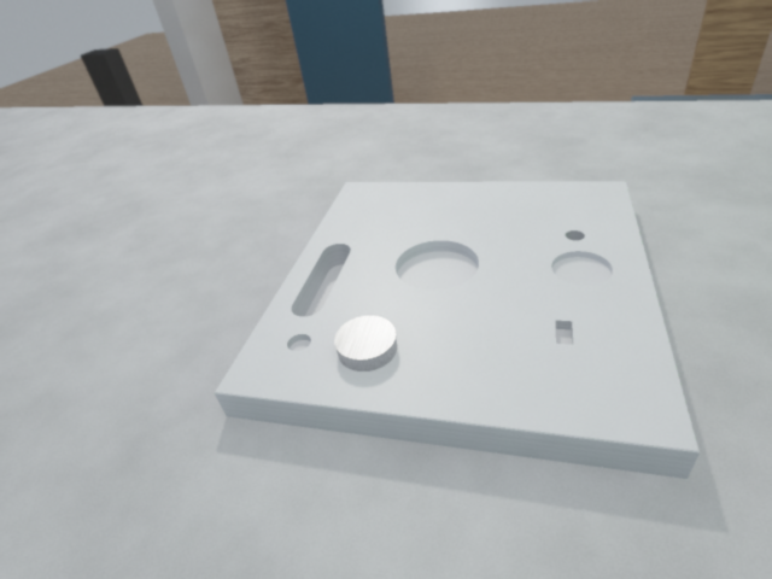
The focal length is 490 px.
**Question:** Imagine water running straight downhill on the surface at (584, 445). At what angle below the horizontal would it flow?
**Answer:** 90 degrees

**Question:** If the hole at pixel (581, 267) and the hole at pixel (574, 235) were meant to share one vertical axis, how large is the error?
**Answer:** 32 mm

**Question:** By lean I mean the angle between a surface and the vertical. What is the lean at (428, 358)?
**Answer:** 90 degrees

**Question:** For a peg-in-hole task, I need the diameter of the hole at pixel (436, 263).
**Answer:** 49 mm

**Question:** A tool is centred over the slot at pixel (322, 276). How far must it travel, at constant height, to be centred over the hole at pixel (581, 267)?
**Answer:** 147 mm

